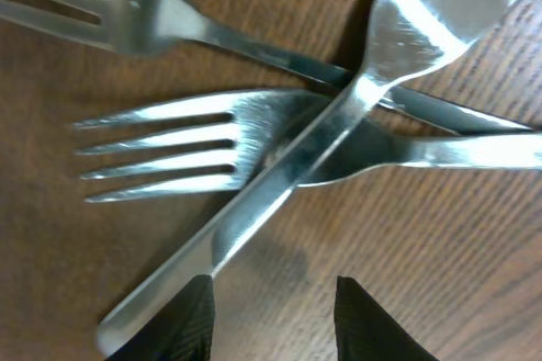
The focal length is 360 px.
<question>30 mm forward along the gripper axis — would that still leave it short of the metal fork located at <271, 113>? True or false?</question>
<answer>False</answer>
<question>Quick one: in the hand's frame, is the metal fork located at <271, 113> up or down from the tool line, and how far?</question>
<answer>45 mm up</answer>
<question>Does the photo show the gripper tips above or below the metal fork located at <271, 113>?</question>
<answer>Below</answer>
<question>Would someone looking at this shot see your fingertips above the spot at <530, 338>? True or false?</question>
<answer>True</answer>
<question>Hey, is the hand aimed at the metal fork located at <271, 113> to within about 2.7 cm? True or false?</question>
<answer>False</answer>
